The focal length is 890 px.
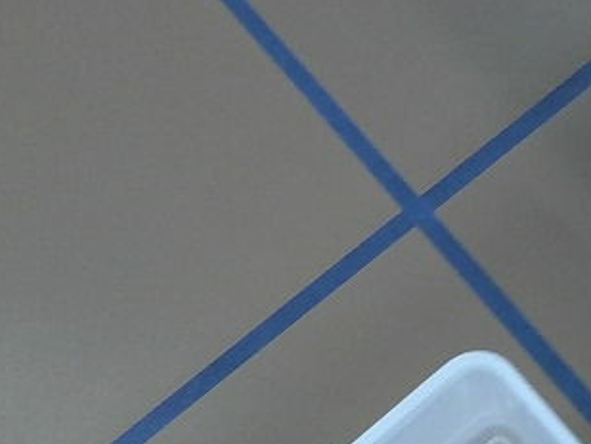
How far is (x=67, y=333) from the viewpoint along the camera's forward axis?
0.432 m

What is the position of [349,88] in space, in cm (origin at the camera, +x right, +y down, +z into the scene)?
(2.6, -6.3, 43.3)

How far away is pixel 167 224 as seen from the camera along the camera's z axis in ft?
1.430

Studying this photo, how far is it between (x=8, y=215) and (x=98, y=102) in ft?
0.233

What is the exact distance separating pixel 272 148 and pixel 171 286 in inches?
3.17

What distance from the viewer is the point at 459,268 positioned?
1.276 ft

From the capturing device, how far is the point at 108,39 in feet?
1.576

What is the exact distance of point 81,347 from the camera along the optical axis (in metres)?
0.428

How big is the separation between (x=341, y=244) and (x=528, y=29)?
0.135 m

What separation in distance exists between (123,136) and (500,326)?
20.9cm

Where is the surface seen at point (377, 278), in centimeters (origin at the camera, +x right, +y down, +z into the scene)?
(3.7, 2.5, 39.8)

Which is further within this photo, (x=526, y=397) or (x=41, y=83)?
(x=41, y=83)

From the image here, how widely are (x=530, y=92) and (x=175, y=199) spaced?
0.575 ft

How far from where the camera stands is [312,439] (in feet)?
1.254

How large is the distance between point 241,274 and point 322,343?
5.1 cm

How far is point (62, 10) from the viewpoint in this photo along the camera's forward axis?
0.494 meters

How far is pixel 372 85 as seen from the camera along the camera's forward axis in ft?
1.413

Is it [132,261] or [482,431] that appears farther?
[132,261]

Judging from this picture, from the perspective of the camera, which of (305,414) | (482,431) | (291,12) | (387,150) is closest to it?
(482,431)

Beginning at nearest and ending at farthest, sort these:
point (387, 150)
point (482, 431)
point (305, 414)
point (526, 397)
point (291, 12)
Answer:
1. point (526, 397)
2. point (482, 431)
3. point (305, 414)
4. point (387, 150)
5. point (291, 12)

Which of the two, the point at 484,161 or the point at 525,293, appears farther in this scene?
the point at 484,161

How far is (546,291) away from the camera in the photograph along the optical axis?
37.5 centimetres

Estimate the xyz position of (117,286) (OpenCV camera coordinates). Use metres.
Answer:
(-0.083, 0.031, 0.433)
